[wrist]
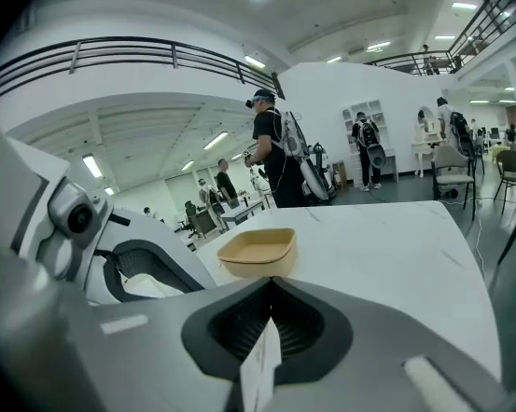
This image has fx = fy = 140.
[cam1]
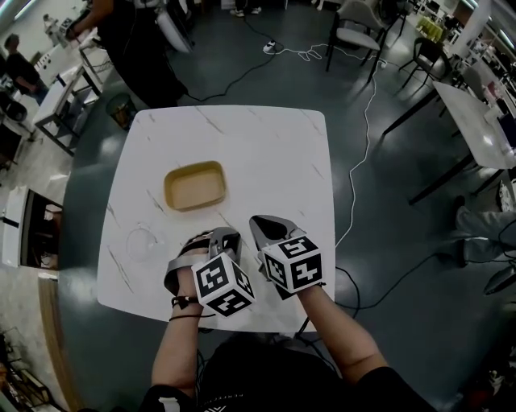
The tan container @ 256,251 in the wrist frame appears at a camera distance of 0.4 m.
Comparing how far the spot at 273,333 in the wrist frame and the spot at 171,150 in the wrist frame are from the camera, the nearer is the spot at 273,333 in the wrist frame.
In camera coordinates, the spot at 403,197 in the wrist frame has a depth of 1.8 m.
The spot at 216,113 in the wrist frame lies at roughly 3.2 m from the camera.
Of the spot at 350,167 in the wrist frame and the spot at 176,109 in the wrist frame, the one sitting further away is the spot at 350,167 in the wrist frame.
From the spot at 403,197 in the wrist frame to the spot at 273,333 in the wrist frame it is 3.1 m.
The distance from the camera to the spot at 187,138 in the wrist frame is 3.8 m.
